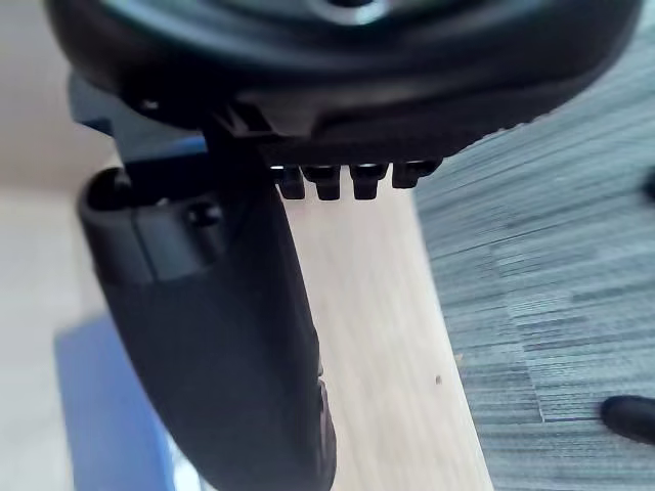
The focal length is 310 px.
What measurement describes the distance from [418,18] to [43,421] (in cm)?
53.9

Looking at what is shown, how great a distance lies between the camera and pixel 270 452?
74 mm

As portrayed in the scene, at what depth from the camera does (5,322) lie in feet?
1.183

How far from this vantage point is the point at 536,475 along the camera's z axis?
526mm

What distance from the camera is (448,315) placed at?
1.976 ft

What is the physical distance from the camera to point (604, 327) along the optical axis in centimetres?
48.1

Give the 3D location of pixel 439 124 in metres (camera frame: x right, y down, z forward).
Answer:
(0.018, -0.022, 0.054)

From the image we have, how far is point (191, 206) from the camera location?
4.7 centimetres

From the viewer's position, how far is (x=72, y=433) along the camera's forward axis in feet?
1.221

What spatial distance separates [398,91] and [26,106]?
0.388m

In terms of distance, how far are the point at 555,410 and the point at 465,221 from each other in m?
0.352

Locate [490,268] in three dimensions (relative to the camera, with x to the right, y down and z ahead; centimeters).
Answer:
(28.7, 3.5, 56.6)

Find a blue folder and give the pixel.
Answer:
[96,408]

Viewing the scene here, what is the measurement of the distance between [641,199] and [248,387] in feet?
2.059

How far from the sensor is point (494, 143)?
56.2cm

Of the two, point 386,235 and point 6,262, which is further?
point 386,235

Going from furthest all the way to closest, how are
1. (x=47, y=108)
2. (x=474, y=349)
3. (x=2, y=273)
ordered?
(x=474, y=349) → (x=2, y=273) → (x=47, y=108)

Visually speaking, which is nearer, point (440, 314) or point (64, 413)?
point (64, 413)
